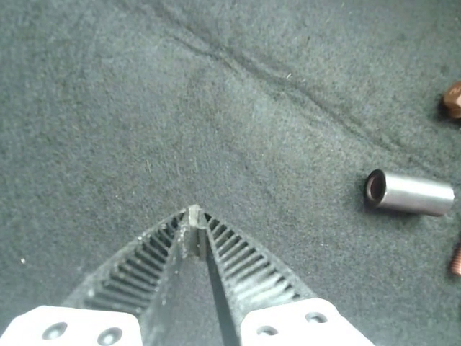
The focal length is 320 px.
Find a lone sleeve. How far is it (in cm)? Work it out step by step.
Position in the image: (410, 193)
Endpoints: (406, 212), (411, 176)
Span in the image = √((411 - 406)² + (212 - 176)²) = 36 px
Real span ≈ 1.6 cm
Depth = focal length × real span / span in the image = 320 × 1.6 / 36 = 14.2 cm
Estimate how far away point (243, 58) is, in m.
0.157
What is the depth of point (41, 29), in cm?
14.6
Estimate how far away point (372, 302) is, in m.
0.150
